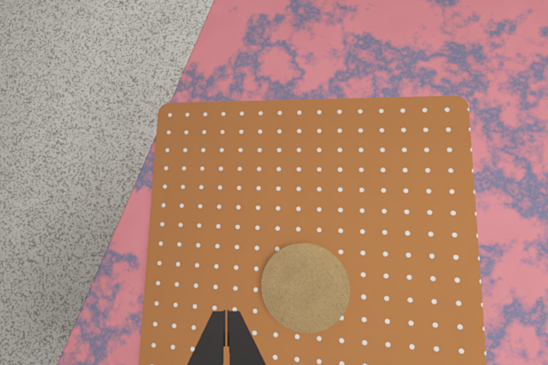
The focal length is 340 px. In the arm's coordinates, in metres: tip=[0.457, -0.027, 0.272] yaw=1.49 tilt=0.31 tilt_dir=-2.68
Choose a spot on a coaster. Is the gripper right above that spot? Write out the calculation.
Coaster: pixel (305, 287)
Going straight down, the gripper lands at: (261, 270)
Error right in the picture ≈ 0.048 m
Error up in the picture ≈ -0.017 m
Picture right, in the arm's axes = (cos(yaw), sin(yaw)) = (cos(1.49), sin(1.49)) = (0.081, 0.997)
Picture up, in the arm's axes = (-sin(yaw), cos(yaw)) = (-0.997, 0.081)
Move = error right · picture right + error up · picture up = 0.048 · (0.081, 0.997) + (-0.017) · (-0.997, 0.081) = (0.021, 0.046) m
Target = tip + move = (0.457, -0.027) + (0.021, 0.046) = (0.478, 0.019) m
Length of the move = √(0.021² + 0.046²) = 0.051 m
Lined up (within 0.02 m)? 0.051 ≥ 0.02, so no
